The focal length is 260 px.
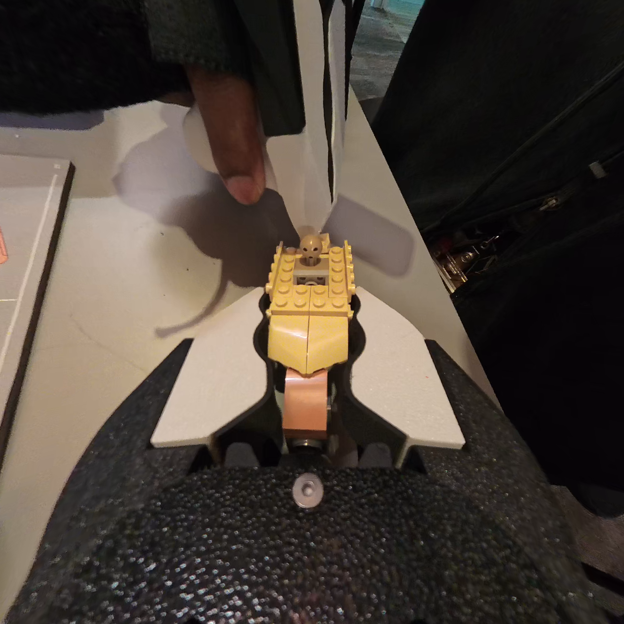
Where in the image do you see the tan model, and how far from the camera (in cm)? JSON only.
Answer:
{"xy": [309, 304], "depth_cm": 11.0}

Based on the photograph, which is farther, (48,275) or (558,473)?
(558,473)

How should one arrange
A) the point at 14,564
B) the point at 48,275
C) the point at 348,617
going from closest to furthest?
the point at 348,617, the point at 14,564, the point at 48,275

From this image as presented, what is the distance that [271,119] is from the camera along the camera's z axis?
8.6 cm

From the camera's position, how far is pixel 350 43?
123 millimetres

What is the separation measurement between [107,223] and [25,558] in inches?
6.30

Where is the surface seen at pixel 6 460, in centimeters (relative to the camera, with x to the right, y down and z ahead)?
(-12.9, 6.3, 11.0)

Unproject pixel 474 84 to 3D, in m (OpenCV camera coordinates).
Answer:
(0.116, -0.162, 0.187)

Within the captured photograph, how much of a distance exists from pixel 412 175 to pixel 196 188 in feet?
0.61

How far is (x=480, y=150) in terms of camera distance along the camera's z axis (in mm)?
193

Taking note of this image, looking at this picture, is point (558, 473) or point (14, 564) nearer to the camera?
point (14, 564)

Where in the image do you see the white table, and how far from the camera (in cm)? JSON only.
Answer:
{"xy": [111, 337], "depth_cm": 13.6}

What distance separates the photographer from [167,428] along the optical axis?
2.49 inches

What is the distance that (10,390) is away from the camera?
0.12 meters

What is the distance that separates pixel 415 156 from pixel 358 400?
0.801 ft

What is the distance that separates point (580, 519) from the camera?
100.1 cm

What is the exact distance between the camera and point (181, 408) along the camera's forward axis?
0.07 m

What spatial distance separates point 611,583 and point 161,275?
0.94 m

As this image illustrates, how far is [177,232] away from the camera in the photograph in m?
0.17
